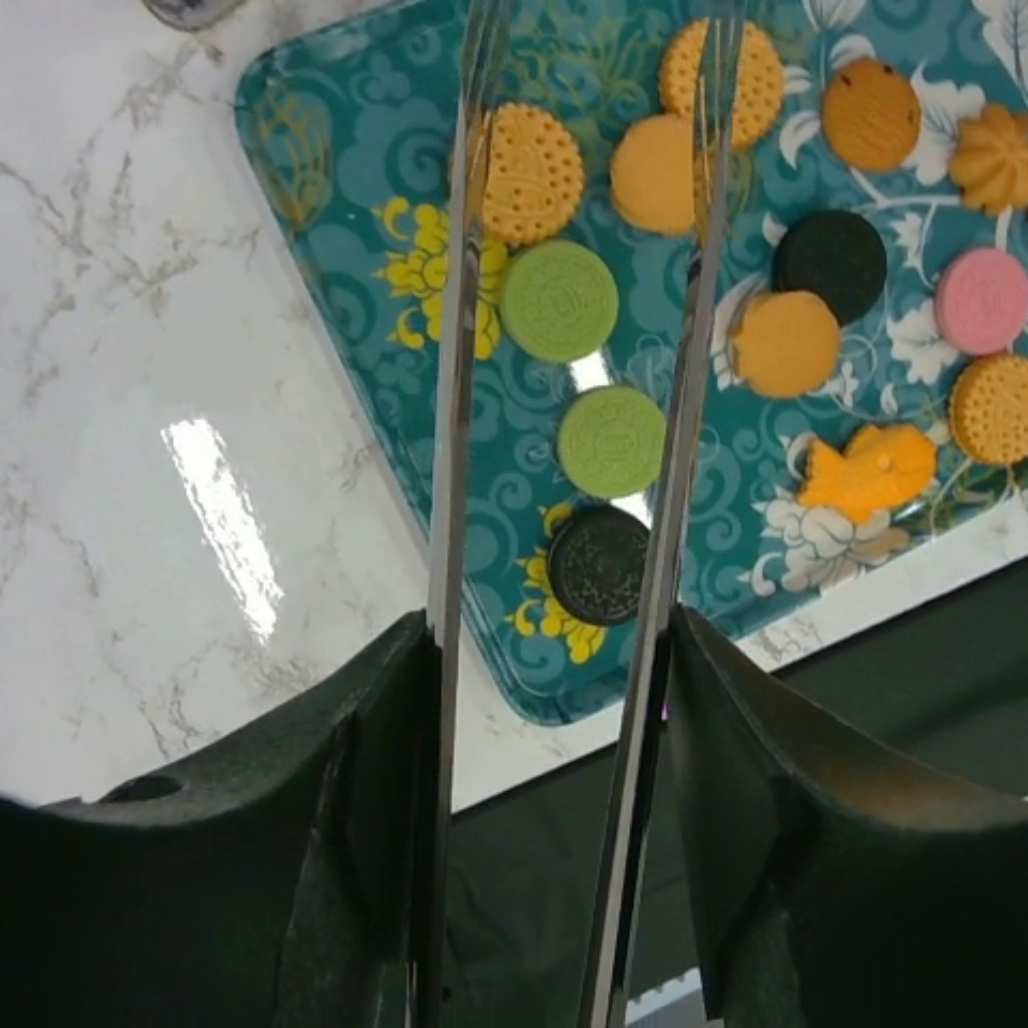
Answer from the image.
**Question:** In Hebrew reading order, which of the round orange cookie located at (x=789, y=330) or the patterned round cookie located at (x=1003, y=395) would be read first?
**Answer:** the patterned round cookie

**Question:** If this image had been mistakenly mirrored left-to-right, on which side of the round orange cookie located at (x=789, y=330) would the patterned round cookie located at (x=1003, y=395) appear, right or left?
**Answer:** left

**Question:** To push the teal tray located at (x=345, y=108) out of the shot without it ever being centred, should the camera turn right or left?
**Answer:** right

